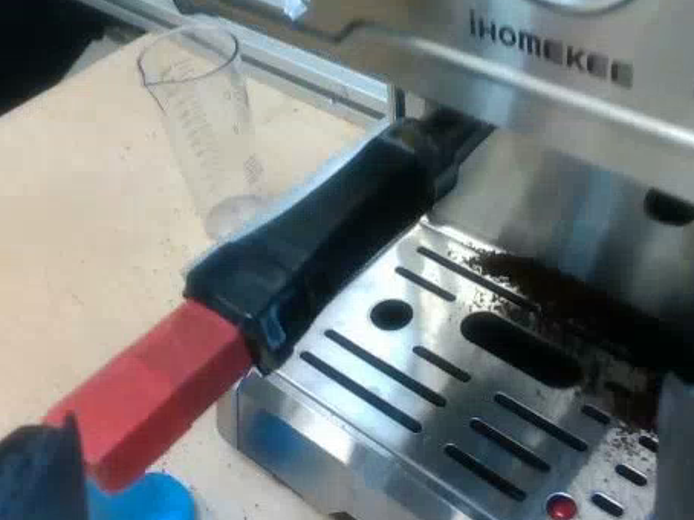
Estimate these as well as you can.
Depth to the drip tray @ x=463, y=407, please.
I'd say 15 inches.
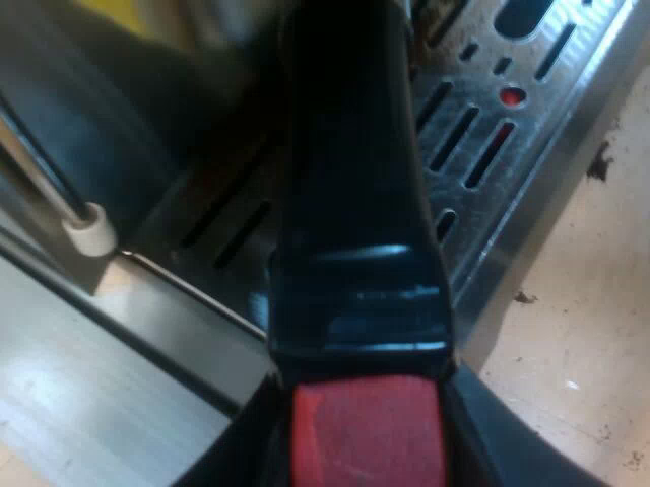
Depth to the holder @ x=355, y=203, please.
I'd say 4 inches.
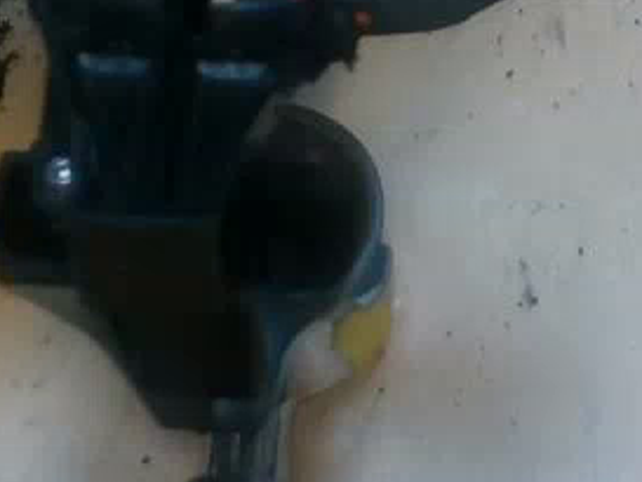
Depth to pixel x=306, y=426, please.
I'd say 12 inches.
